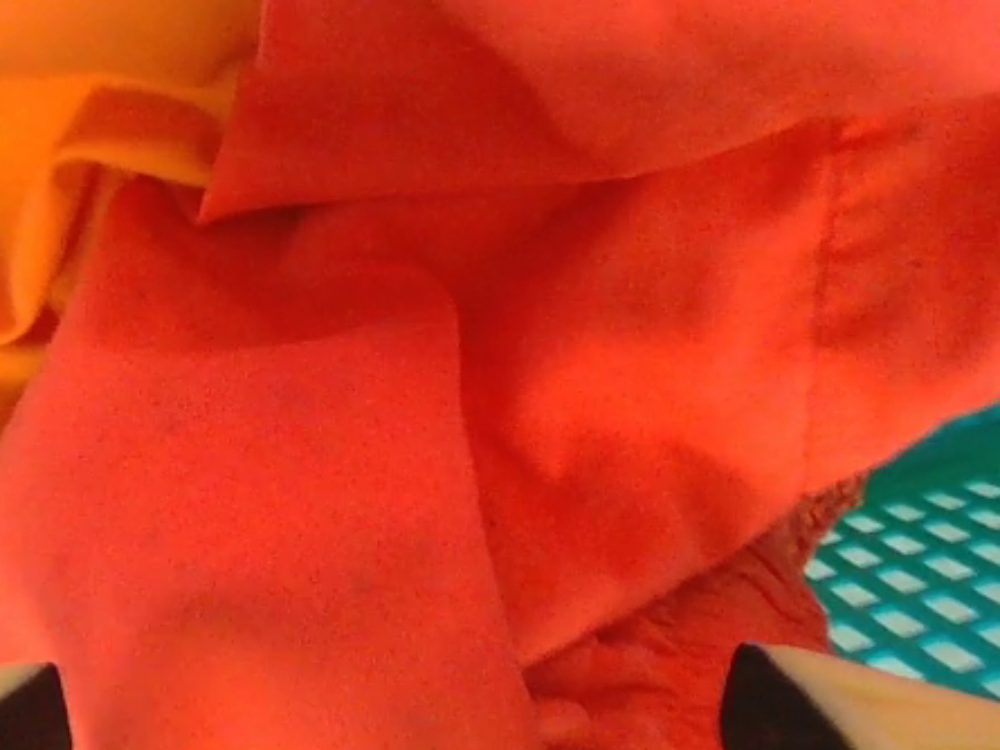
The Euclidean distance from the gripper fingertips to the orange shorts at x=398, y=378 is 4.7 cm.
